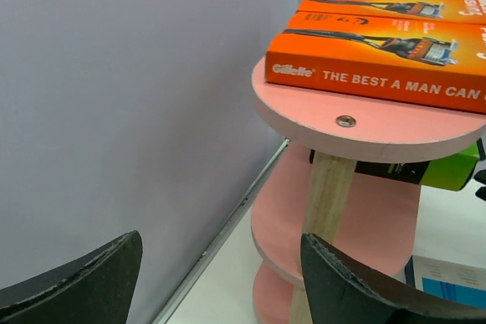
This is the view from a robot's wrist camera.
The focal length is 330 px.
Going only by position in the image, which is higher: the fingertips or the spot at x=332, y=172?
The spot at x=332, y=172.
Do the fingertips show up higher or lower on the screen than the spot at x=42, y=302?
Higher.
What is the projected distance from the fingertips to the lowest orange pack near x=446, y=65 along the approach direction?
11.7 cm.
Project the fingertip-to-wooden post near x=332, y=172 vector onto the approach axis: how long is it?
7.6 cm.
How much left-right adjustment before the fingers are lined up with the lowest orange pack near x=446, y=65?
13.8 cm right.
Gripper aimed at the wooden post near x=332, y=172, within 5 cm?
No.
